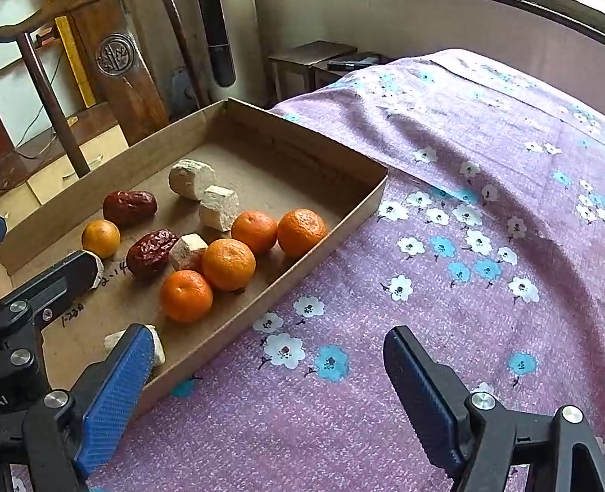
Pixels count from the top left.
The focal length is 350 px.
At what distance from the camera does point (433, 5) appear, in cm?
104.9cm.
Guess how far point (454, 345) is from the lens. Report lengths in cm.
20.3cm.
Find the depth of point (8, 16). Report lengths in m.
0.963m.
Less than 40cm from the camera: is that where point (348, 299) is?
Yes.
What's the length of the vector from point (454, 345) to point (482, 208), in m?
0.143m.
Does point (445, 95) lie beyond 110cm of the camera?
No.
